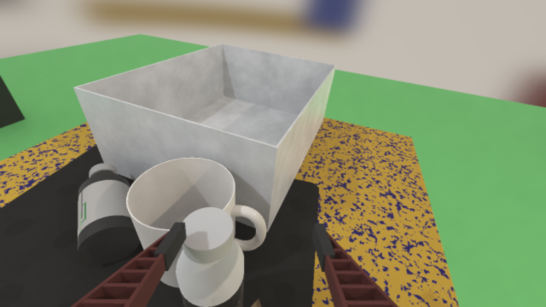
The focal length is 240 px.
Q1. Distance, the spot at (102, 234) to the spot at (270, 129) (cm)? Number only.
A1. 33.0

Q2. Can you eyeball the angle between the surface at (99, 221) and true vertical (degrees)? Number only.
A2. 85

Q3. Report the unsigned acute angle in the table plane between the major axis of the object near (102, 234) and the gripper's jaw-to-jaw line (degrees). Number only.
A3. 58

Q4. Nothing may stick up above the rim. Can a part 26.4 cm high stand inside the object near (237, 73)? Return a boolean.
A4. false

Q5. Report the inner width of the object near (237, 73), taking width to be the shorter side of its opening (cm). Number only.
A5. 25.1

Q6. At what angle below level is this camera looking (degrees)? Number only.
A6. 35

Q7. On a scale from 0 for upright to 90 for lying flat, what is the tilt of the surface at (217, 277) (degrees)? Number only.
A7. 21

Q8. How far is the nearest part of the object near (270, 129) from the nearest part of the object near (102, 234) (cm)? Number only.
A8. 1.2

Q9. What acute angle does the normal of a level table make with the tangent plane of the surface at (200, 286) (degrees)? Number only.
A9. 21

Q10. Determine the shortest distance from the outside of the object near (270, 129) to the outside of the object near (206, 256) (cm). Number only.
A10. 7.6

